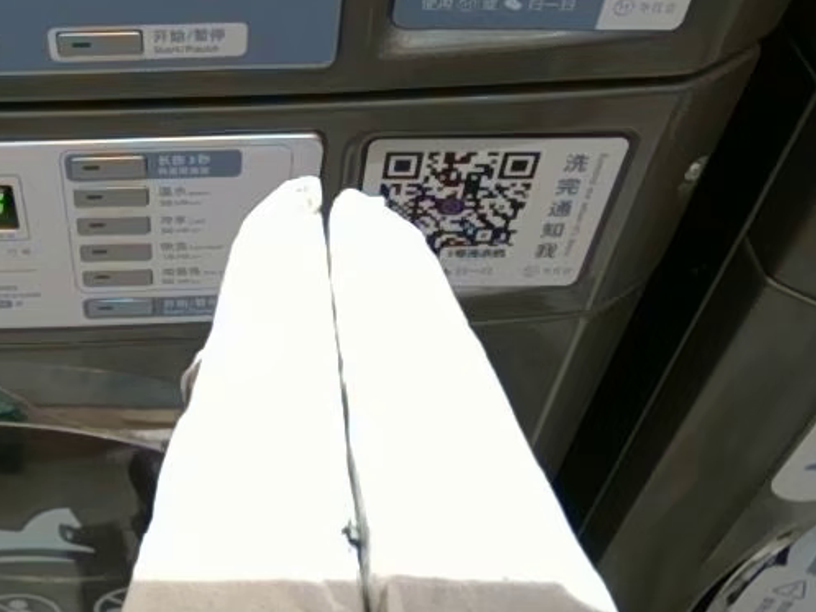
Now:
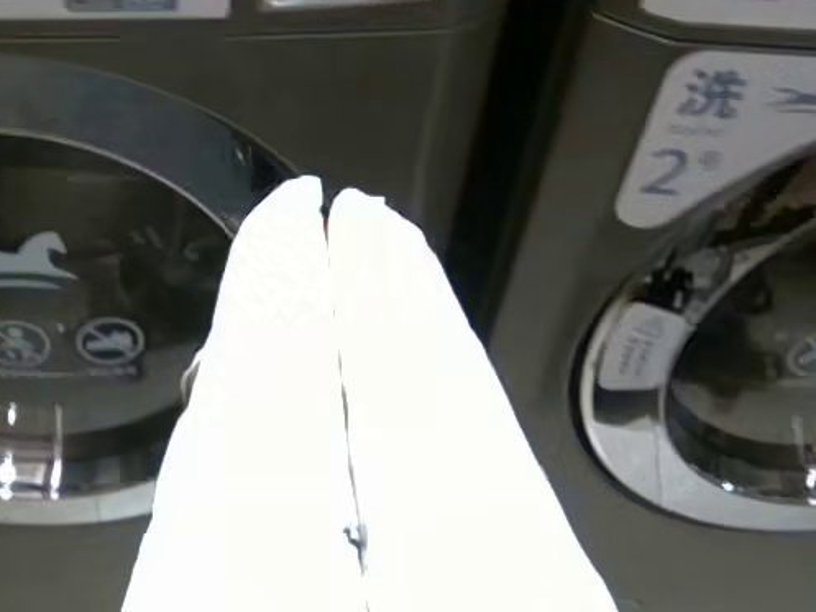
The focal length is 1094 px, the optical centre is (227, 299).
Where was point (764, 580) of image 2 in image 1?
out of view
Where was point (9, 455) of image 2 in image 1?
out of view
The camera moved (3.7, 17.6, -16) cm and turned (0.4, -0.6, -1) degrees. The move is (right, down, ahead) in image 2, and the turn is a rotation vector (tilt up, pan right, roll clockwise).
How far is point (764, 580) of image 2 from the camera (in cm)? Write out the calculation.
Match in image 1: out of view, so can't triangulate
Depth by eye ≈ 116.2 cm
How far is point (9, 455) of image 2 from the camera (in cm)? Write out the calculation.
Match in image 1: out of view, so can't triangulate
Depth by eye ≈ 99.0 cm
